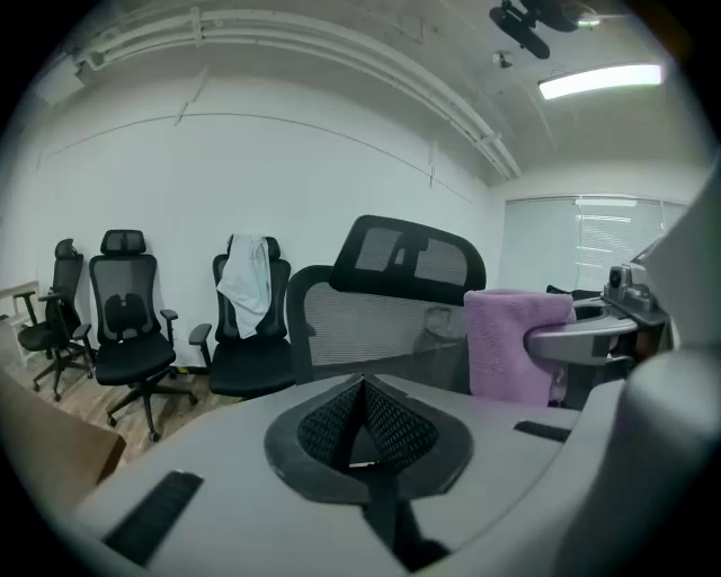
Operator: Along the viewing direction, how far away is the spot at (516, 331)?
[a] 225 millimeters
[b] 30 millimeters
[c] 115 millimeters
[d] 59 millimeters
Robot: [c]
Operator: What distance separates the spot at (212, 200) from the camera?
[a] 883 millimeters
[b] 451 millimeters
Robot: [a]
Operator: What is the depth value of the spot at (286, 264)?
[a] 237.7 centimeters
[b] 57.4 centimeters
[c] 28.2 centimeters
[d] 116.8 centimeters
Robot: [d]
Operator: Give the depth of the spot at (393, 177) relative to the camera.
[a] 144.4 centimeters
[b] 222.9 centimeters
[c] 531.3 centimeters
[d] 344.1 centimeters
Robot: [a]
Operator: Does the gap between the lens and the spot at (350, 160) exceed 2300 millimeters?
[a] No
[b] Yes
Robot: [a]
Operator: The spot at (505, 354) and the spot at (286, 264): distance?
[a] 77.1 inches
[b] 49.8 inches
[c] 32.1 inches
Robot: [b]
